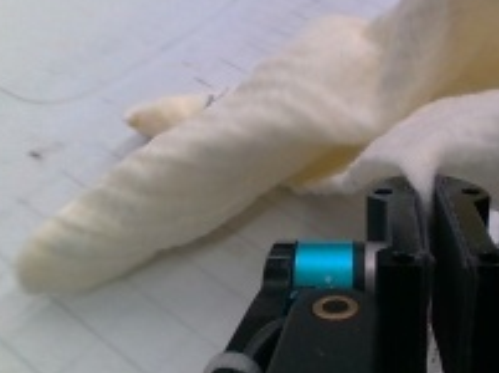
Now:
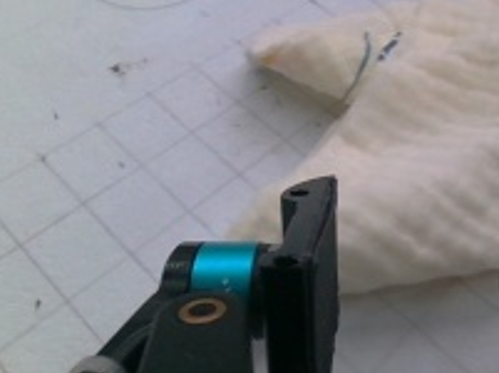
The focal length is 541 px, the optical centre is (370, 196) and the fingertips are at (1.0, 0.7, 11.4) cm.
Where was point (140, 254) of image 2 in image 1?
[65, 301]
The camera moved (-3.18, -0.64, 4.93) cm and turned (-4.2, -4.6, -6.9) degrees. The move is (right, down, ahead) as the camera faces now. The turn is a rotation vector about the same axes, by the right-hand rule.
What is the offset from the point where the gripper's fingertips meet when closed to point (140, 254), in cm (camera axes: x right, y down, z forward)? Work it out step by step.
In image 1: (65, 301)
Lens distortion: small
Corrected for the turn = (65, 301) rotated by (4.2, 4.6, 6.9) degrees = (115, 224)
Parallax in y = 224 - 254 = -30 px
Pixels from centre = 224 - 196 = 28 px
Depth = (focal length * move down - pixels from centre * move ahead) / parallax = (541 * (-0.64) - 28 * 4.93) / (-30) = (-346.24 - 138.04) / (-30) = -484.28 / (-30) = 16.1 cm
Right of the camera = (x - centre x) * depth / focal length = (140 - 370) * 16.1 / 541 = -6.8 cm
Down from the camera = (y - centre y) * depth / focal length = (254 - 196) * 16.1 / 541 = 1.7 cm
Offset = (right, down, depth) - fingertips = (-6.8, 1.7, 16.1) - (1.0, 0.7, 11.4) = (-7.8, 1.0, 4.7) cm
Is that point where the fingertips would close? no
